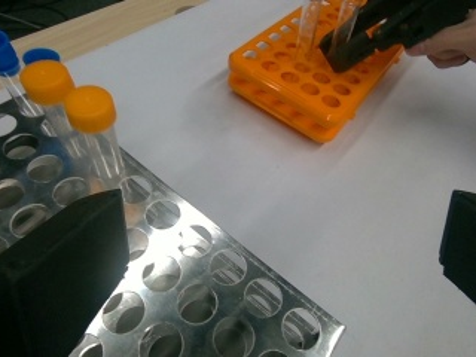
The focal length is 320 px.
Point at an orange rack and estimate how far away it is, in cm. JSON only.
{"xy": [313, 97], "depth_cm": 28.9}
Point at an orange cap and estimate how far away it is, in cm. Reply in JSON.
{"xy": [45, 76], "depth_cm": 14.8}
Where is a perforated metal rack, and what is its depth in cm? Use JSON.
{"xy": [200, 302], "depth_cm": 15.5}
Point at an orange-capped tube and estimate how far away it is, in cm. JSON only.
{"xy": [88, 101], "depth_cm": 14.4}
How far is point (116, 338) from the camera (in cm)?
14.1
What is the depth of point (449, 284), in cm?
26.1
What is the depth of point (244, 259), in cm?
17.2
